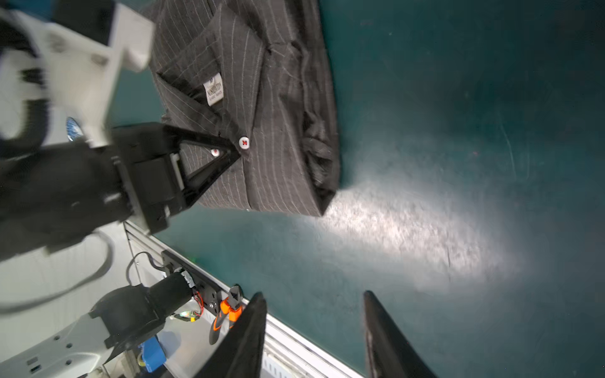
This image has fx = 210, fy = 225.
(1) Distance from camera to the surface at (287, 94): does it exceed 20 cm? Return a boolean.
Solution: false
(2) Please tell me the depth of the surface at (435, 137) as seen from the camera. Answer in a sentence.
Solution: The surface at (435, 137) lies at roughly 15.5 cm from the camera.
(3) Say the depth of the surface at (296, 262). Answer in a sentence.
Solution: The z-distance from the camera to the surface at (296, 262) is 26.7 cm.
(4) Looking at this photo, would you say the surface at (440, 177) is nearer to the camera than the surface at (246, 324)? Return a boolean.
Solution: false
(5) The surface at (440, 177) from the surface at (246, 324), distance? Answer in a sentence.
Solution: The surface at (440, 177) and the surface at (246, 324) are 15.8 cm apart.
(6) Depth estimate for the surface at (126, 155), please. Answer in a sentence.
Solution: From the viewpoint of this photo, the surface at (126, 155) is 14.1 cm away.
